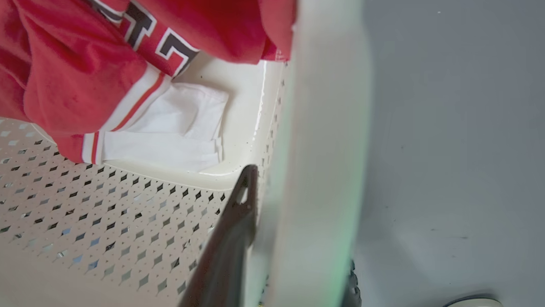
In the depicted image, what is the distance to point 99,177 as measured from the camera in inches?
9.88

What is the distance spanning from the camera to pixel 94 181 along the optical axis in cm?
24.7

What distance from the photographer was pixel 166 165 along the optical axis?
0.836ft

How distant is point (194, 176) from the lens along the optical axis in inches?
10.17

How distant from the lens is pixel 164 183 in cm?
25.7

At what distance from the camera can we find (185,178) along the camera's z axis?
25.9 centimetres
